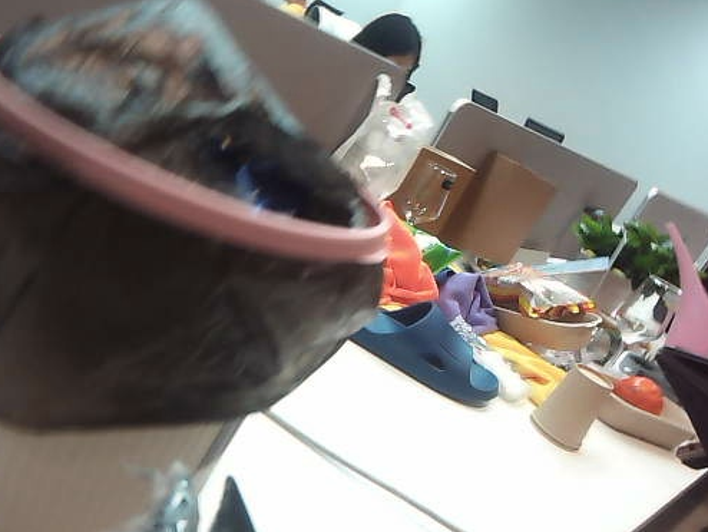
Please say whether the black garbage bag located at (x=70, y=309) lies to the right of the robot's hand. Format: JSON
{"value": false}
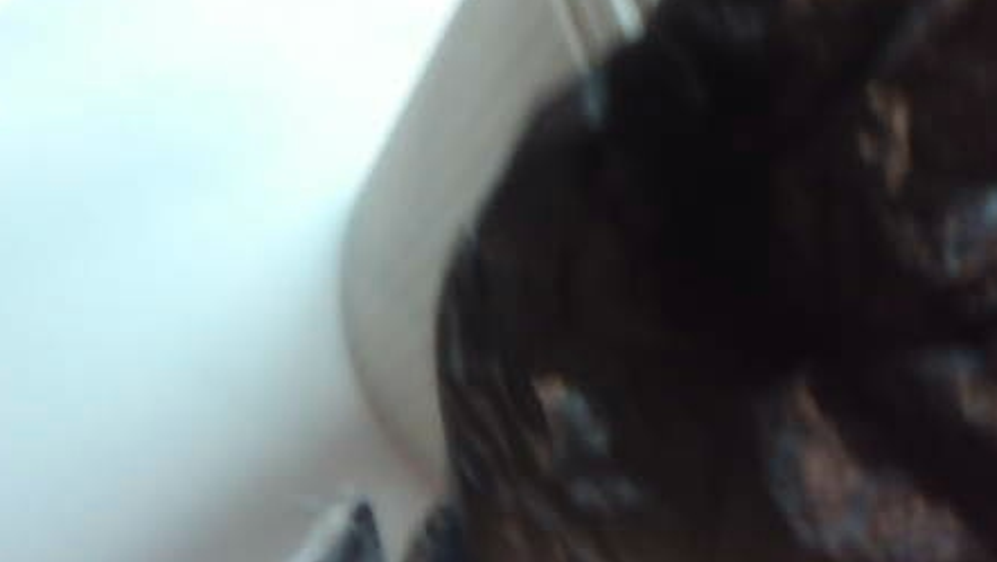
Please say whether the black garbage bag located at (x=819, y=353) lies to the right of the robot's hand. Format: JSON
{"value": true}
